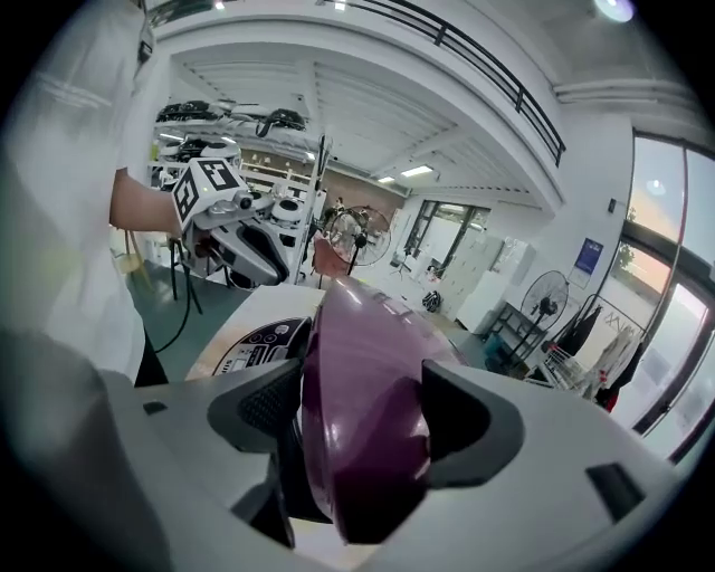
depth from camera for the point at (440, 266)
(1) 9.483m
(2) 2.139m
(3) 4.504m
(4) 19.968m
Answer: 3
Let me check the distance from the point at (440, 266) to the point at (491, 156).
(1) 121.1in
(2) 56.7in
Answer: 1
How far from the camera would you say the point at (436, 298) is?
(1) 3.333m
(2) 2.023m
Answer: 1
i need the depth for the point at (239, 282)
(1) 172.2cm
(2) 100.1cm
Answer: 1
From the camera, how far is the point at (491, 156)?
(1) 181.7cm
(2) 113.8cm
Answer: 1
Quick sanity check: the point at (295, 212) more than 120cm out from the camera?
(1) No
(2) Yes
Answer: 2
